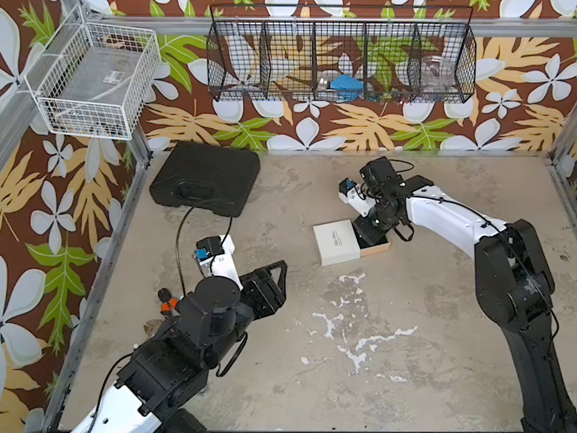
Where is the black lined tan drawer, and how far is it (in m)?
(381, 244), 1.008 m
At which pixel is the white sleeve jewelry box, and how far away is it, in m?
(336, 241), 1.007 m
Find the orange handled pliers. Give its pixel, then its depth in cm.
(166, 302), 93.3 cm
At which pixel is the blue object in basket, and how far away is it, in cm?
(347, 87), 95.6 cm
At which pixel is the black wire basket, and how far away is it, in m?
(287, 52), 0.996 m
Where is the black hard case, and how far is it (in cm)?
(205, 175), 112.5 cm
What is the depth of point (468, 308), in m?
0.942
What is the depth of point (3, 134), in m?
0.686
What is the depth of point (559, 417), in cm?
64.8
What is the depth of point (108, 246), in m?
1.092
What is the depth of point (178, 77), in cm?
106.9
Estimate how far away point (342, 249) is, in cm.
100.0
